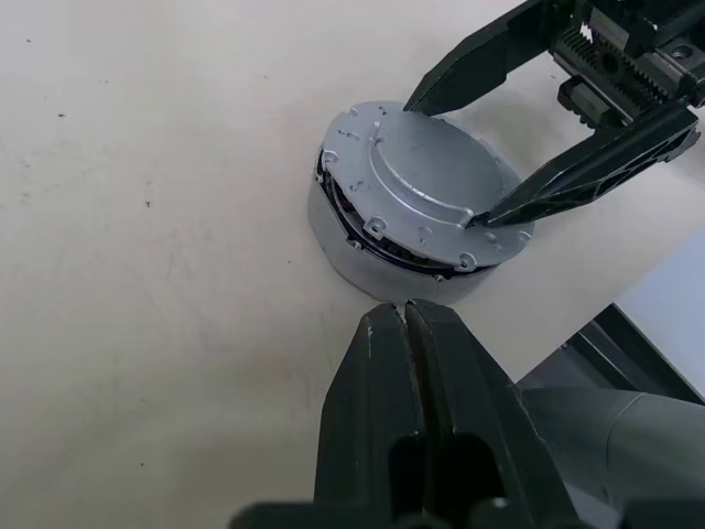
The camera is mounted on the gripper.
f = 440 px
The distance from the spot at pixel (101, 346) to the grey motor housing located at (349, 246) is 9.3 cm.
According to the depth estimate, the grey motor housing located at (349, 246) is 16.6 cm from the camera.
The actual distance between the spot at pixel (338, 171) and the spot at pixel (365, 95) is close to 10.3 cm.
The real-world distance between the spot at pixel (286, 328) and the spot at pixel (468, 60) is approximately 13.0 cm.
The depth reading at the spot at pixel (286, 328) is 16.6 cm.
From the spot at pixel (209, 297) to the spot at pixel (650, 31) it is 17.4 cm.
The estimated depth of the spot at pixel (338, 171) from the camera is 16.0 cm.
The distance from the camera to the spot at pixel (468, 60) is 17.6 cm.
